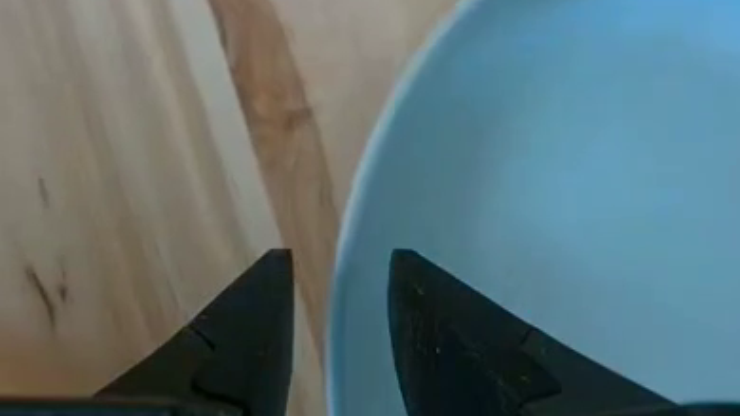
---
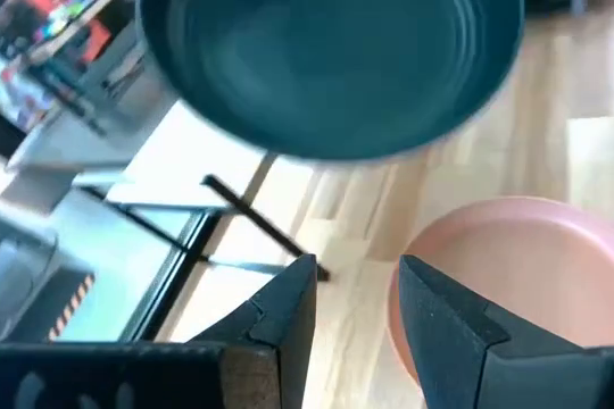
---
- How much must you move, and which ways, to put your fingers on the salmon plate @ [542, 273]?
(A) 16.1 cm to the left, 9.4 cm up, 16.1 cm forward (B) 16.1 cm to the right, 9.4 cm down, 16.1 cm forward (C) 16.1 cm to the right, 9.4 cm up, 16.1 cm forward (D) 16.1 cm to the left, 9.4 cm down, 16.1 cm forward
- (B) 16.1 cm to the right, 9.4 cm down, 16.1 cm forward
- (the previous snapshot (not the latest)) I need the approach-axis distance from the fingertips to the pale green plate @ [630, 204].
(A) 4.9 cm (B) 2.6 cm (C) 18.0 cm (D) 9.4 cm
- (A) 4.9 cm
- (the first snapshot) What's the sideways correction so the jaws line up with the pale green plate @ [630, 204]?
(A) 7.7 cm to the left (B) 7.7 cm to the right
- (B) 7.7 cm to the right
